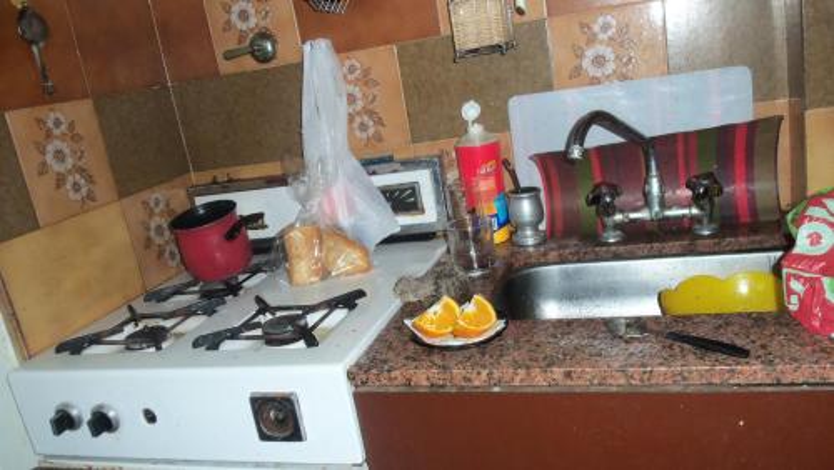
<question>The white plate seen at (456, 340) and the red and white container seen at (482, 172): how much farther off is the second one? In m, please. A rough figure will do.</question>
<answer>0.4 m.</answer>
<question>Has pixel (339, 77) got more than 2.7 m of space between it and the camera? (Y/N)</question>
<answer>N.</answer>
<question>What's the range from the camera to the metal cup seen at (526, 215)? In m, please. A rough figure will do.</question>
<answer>1.6 m.</answer>
